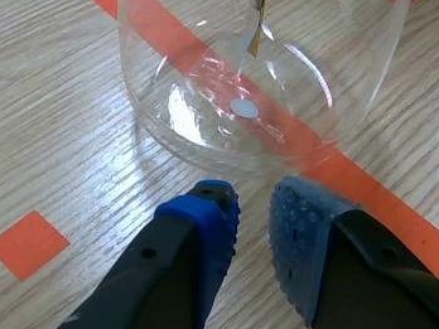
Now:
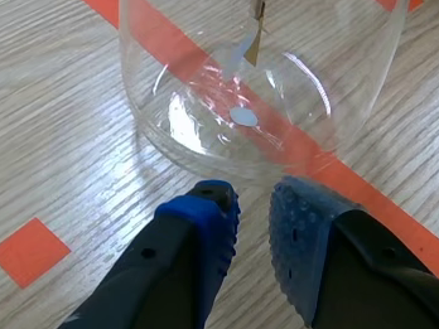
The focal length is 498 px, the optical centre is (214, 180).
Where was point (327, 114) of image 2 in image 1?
[328, 105]
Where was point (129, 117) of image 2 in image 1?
[128, 109]
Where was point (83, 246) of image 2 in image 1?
[83, 238]
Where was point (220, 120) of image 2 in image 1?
[220, 112]
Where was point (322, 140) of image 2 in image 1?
[323, 132]
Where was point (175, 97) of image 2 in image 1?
[175, 89]
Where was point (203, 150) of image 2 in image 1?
[204, 142]
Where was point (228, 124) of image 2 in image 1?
[229, 116]
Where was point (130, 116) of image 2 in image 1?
[129, 108]
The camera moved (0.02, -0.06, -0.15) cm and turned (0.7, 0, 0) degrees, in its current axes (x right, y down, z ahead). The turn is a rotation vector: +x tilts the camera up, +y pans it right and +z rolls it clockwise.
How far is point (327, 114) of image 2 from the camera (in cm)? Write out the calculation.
In image 1: (328, 105)
Lens distortion: small
Without the rotation = (328, 105) rotated by (-0.7, 0, 0) degrees = (328, 111)
Shift in y = 111 − 114 = -3 px, too small to triangulate
Estimated depth ≈ 20.8 cm
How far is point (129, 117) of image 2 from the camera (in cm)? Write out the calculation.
In image 1: (128, 109)
Lens distortion: small
Without the rotation = (128, 109) rotated by (-0.7, 0, 0) degrees = (128, 115)
Shift in y = 115 − 117 = -2 px, too small to triangulate
Estimated depth ≈ 20.4 cm
